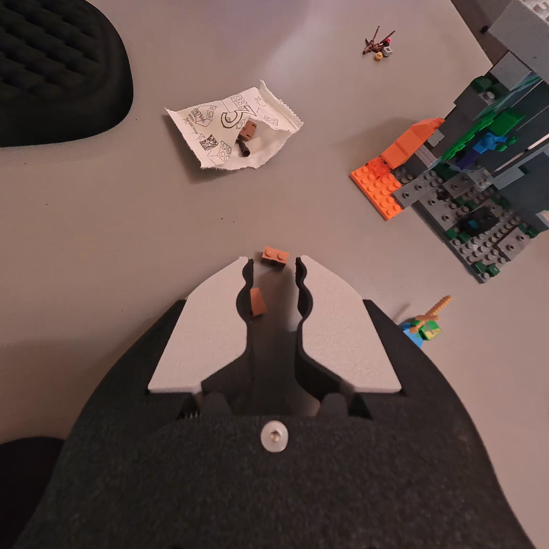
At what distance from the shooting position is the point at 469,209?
0.636ft

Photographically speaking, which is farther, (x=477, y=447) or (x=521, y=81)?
(x=521, y=81)

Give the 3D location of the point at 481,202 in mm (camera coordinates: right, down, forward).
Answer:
(178, -62, 199)

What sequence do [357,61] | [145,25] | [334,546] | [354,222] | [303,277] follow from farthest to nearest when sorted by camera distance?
[357,61], [145,25], [354,222], [303,277], [334,546]

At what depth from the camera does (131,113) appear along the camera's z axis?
0.17 m

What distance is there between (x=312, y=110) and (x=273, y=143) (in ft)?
0.22

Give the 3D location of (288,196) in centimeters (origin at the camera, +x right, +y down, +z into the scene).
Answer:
(1.1, -5.8, 17.2)

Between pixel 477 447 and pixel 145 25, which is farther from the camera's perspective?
pixel 145 25

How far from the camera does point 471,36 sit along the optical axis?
28.9 centimetres

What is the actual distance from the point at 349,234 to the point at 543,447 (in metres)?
0.18

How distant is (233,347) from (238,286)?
0.03m

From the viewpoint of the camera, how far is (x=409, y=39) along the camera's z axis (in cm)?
26.3

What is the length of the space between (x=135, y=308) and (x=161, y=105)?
156 millimetres

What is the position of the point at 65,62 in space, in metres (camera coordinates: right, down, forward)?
(-0.137, -0.139, 0.151)

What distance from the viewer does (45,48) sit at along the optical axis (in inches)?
5.95

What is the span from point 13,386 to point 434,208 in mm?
285

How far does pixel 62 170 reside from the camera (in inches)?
5.83

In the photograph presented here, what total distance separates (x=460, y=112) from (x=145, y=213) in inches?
8.43

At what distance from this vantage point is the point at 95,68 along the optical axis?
153mm

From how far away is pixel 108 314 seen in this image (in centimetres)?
12.8

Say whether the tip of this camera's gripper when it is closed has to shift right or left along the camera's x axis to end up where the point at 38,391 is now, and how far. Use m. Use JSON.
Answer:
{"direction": "left", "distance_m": 0.115}

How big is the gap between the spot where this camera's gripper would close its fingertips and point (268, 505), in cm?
11.5

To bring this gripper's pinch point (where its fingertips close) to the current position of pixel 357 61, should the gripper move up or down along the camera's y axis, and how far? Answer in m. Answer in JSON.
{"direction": "up", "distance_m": 0.209}

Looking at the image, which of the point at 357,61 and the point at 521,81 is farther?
the point at 357,61

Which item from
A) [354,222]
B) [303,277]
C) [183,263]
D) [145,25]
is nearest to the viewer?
[303,277]

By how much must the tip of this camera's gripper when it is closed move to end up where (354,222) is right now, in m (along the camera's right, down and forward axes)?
(0.061, -0.031, 0.031)

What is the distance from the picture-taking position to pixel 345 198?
0.593ft
